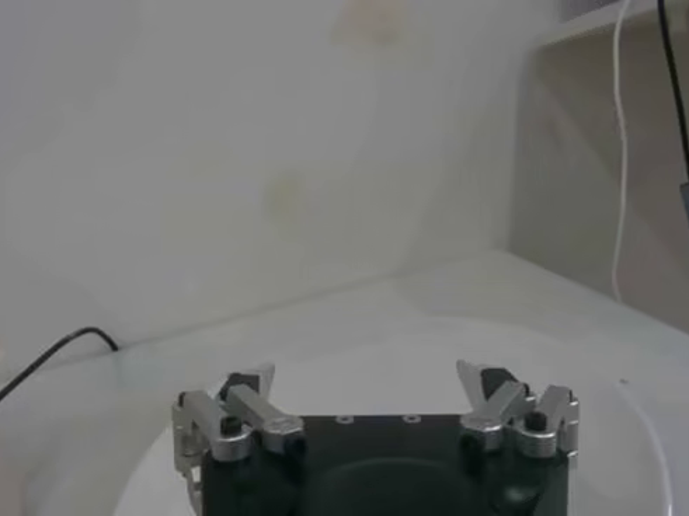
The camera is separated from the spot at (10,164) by 0.529 metres.
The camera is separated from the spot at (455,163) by 0.615 metres.
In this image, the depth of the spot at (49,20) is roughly 0.505 metres.
